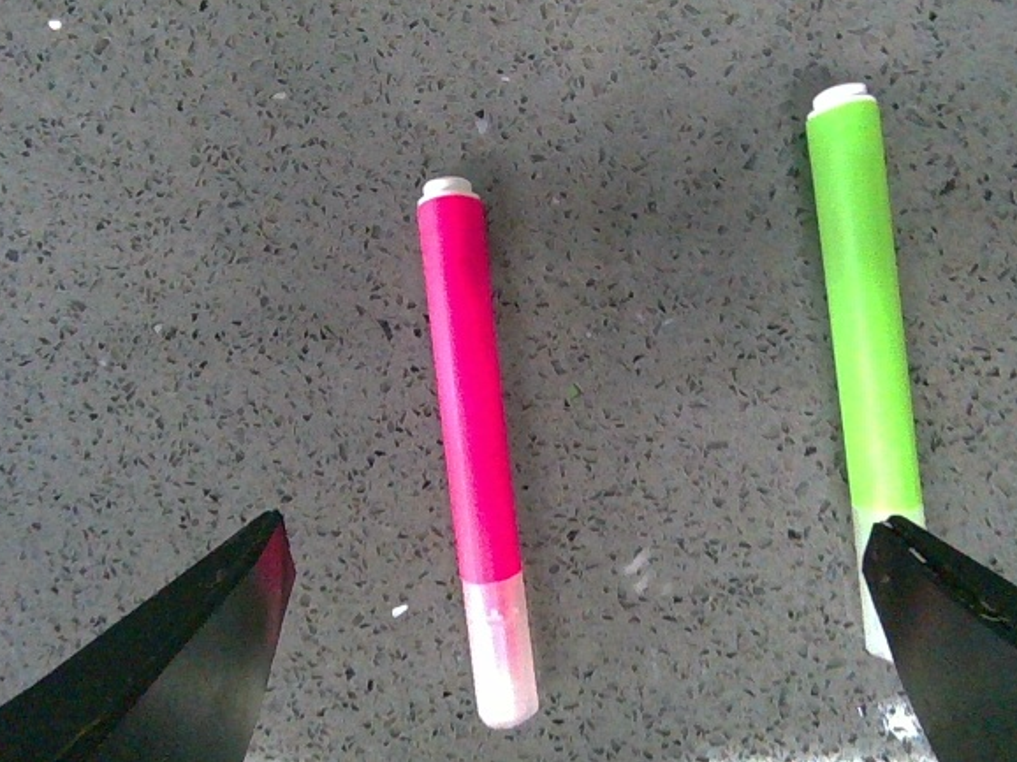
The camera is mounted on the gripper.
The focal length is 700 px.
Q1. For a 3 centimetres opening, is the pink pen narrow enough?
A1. yes

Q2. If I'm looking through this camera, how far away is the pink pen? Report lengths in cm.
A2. 16.2

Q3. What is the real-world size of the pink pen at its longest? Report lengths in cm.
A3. 13.0

